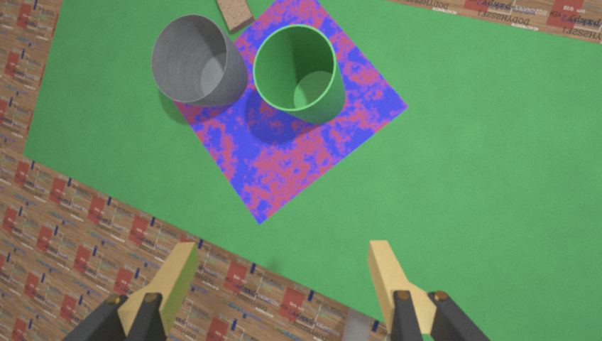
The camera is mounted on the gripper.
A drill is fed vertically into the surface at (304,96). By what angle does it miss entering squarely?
0 degrees
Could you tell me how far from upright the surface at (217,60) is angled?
89 degrees
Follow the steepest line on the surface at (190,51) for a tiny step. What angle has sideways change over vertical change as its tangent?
11 degrees
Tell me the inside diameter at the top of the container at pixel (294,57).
109 mm
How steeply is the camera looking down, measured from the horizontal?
75 degrees
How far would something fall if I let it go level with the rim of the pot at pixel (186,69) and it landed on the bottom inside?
117 mm
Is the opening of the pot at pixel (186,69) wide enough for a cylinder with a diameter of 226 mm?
no
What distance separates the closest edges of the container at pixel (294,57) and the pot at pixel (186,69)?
72 mm
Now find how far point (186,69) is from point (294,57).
237 mm
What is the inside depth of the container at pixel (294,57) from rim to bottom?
165 mm
